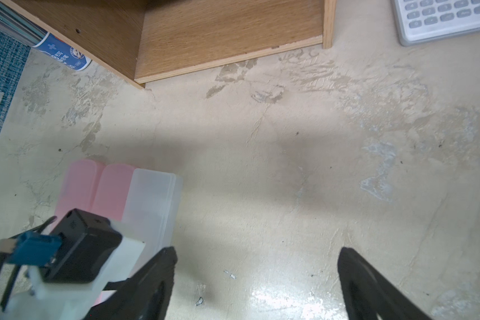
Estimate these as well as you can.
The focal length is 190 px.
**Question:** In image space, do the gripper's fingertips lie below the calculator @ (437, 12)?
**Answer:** yes

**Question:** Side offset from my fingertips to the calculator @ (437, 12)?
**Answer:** right 7.8 inches

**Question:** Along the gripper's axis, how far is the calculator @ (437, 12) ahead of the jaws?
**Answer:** 7.5 inches

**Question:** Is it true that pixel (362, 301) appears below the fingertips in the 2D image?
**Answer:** yes

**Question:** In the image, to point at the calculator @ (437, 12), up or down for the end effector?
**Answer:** up

